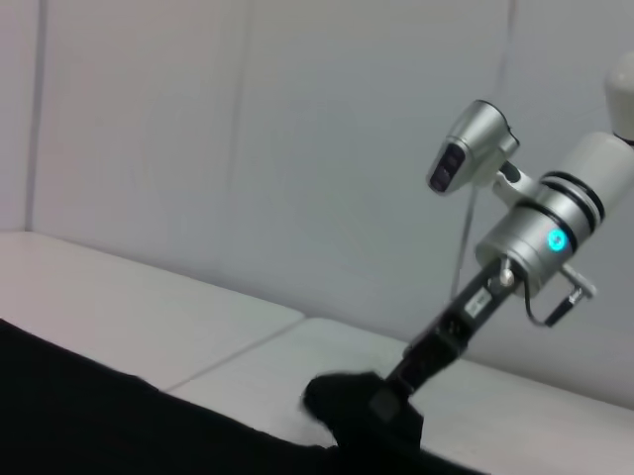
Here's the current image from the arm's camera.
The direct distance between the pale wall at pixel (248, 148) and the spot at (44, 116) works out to 40.3cm.
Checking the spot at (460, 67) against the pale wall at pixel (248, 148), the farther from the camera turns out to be the pale wall at pixel (248, 148).
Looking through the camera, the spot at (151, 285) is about 93.2cm away.
